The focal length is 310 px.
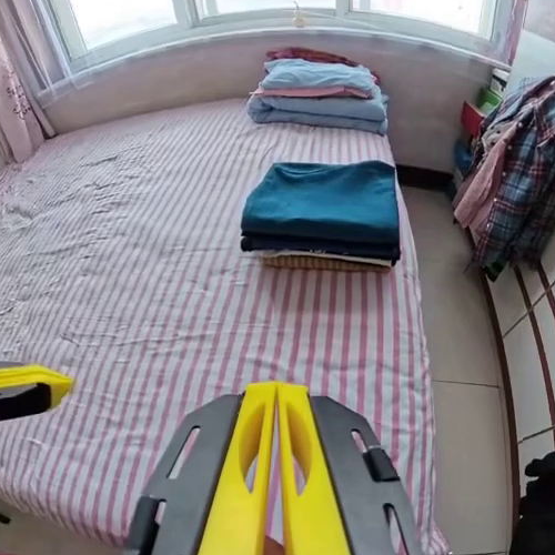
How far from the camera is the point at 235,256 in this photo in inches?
31.55

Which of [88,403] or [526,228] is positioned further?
[526,228]

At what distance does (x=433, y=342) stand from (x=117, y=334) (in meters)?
1.169

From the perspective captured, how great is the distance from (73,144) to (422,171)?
2053mm

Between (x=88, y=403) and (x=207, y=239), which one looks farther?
(x=207, y=239)

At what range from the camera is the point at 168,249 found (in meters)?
0.851

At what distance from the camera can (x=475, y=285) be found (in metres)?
1.393

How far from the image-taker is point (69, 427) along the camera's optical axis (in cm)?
53.2

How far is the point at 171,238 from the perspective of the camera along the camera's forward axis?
88.0 centimetres

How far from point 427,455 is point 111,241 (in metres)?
1.010

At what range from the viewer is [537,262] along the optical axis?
94.0 cm

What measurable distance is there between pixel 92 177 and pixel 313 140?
919mm

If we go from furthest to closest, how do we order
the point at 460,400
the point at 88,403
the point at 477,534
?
the point at 460,400 > the point at 477,534 > the point at 88,403

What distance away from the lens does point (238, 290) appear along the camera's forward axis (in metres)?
0.726

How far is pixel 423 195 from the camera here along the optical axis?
6.146 feet

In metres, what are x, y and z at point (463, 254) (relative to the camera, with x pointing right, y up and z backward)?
(0.973, 0.180, -1.530)

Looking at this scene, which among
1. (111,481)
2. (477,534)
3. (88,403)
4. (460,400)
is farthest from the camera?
(460,400)

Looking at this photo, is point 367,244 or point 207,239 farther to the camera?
point 207,239

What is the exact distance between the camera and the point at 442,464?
876 millimetres

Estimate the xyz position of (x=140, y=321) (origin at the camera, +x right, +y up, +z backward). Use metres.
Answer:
(-0.324, -0.088, -0.698)

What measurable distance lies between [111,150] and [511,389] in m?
2.051

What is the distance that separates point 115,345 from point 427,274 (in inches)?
54.04

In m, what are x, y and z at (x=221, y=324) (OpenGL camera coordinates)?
(-0.121, -0.098, -0.664)
